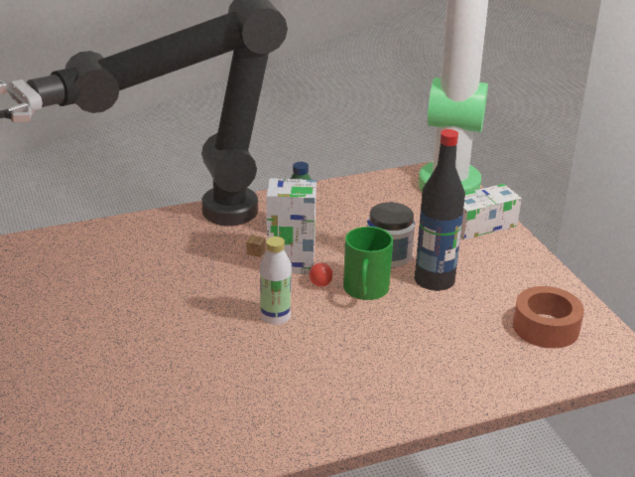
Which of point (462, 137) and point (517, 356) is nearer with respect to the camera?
point (517, 356)

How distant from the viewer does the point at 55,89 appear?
1.840m

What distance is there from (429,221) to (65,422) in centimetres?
69.9

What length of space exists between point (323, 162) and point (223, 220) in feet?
6.663

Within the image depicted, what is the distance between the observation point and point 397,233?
1874 mm

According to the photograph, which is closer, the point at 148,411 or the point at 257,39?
the point at 148,411

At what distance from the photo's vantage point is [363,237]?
6.083 feet

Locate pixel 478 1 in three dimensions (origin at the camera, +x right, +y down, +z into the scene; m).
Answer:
(0.299, -0.438, 1.889)

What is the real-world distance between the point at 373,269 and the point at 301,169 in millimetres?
254

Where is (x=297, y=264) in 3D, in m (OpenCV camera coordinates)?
(-0.038, 0.049, 1.883)

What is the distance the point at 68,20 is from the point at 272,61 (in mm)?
1187

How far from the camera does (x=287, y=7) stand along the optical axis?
188.77 inches

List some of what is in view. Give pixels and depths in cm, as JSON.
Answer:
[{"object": "box", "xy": [293, 220], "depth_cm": 183.2}]

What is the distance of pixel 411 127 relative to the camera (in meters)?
4.299

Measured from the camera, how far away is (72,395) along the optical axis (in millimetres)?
1600

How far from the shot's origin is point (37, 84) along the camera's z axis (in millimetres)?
1822

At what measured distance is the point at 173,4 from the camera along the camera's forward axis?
4.287 m
